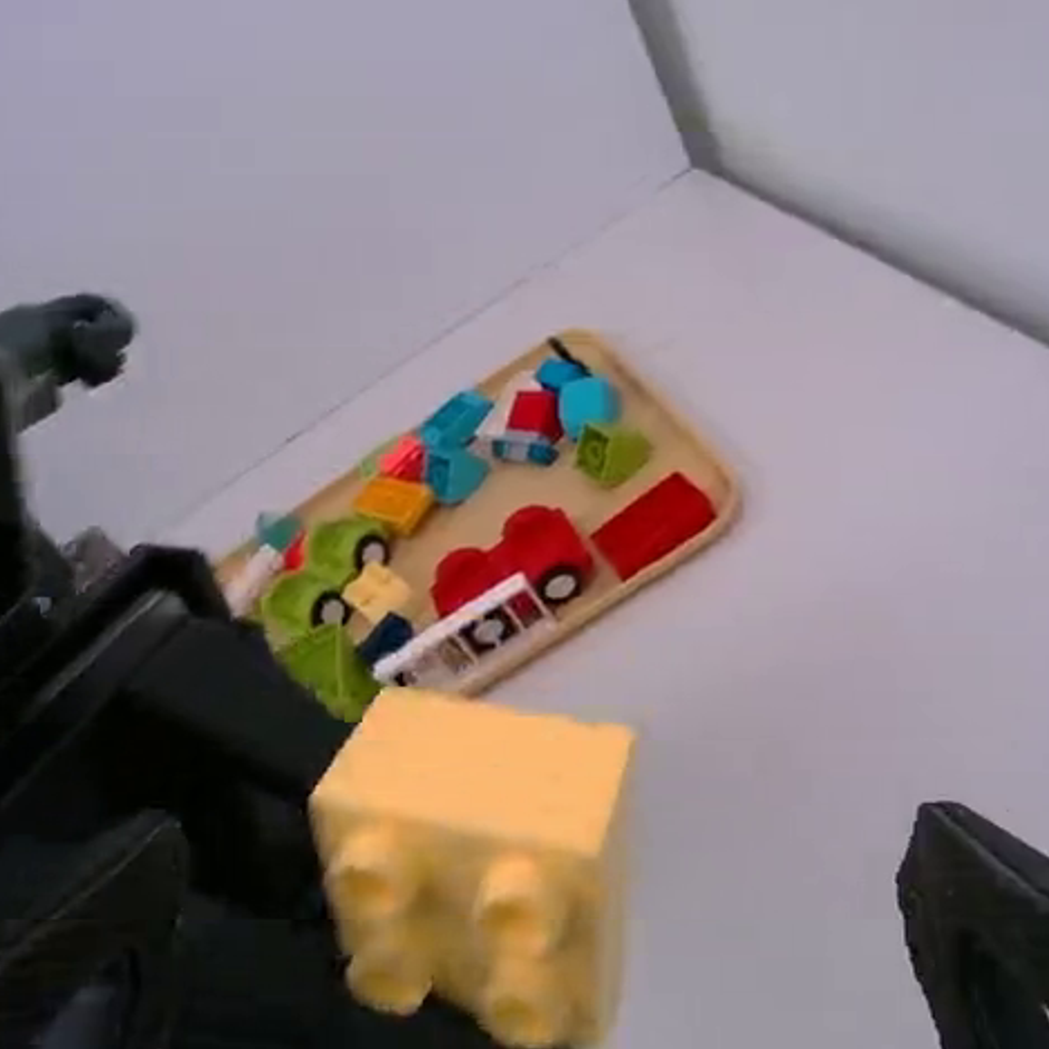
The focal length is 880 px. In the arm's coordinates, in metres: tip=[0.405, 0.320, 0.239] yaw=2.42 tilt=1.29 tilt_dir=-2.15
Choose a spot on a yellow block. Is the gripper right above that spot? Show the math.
Yellow block: at (477, 848)
Where the gripper would land: (550, 857)
Offset right in the picture ~ -0.006 m
Offset up in the picture ~ 0.000 m
Picture right, in the arm's axes = (cos(yaw), sin(yaw)) = (cos(2.42), sin(2.42)) = (-0.751, 0.661)
Picture up, in the arm's axes = (-sin(yaw), cos(yaw)) = (-0.661, -0.751)
Move = offset right * picture right + offset up * picture up = -0.006 * (-0.751, 0.661) + 0.000 * (-0.661, -0.751) = (0.005, -0.004) m
New position = tip + move = (0.405, 0.320) + (0.005, -0.004) = (0.410, 0.316) m
Distance to move = sqrt(0.005**2 + (-0.004)**2) = 0.006 m
Lined up (within 0.02 m)? 0.006 < 0.02, so yes
